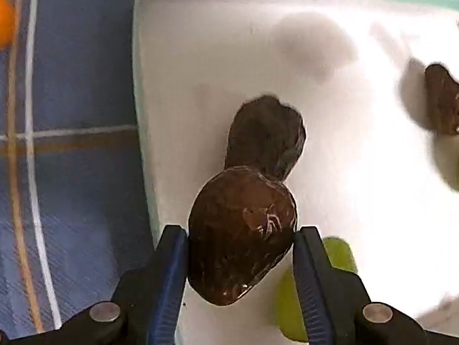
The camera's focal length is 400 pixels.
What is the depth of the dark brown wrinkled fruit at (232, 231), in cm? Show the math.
Real span ≈ 3.1 cm
Edges: (197, 196), (270, 269)
Span in the image = √((270 - 197)² + (269 - 196)²) = 103 px
Depth = focal length · real span / span in the image = 400 · 3.1 / 103 = 12.0 cm
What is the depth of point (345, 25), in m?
0.261
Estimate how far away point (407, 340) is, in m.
0.064
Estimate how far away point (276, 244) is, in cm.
11.4
